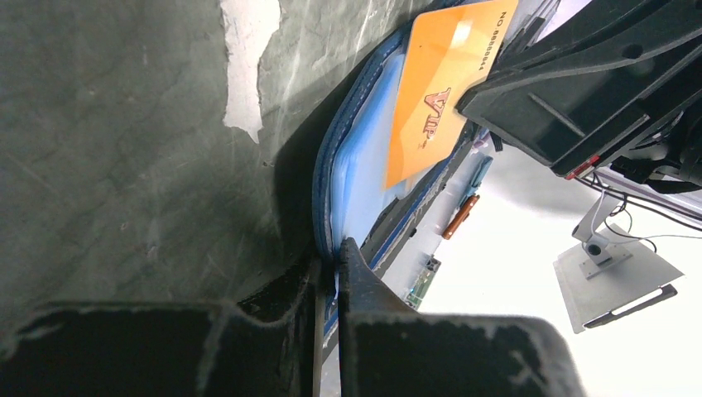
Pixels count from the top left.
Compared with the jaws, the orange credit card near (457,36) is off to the right.
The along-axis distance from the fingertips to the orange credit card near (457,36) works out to 56 millimeters.
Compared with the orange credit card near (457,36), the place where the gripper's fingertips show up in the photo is lower.
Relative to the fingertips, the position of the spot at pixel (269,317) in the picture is lower.
